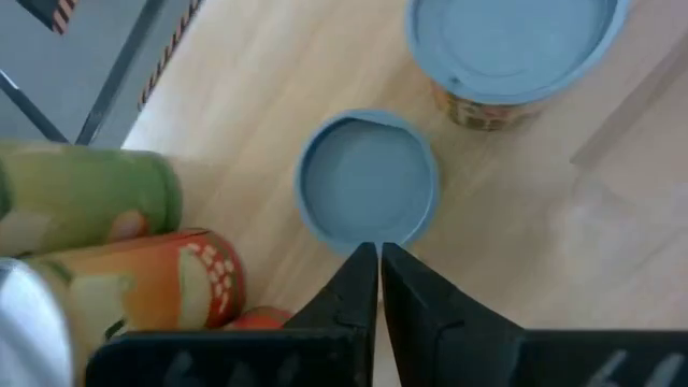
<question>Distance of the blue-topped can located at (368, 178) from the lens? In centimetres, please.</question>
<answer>Maybe 14 centimetres.</answer>
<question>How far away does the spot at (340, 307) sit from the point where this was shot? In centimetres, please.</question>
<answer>About 6 centimetres from the camera.</answer>
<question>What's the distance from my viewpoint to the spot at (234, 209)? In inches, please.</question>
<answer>Its depth is about 8 inches.</answer>
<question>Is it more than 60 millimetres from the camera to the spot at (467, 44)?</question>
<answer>Yes</answer>
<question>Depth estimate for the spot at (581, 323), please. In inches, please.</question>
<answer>8 inches.</answer>
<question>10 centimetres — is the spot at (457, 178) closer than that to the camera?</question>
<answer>No</answer>
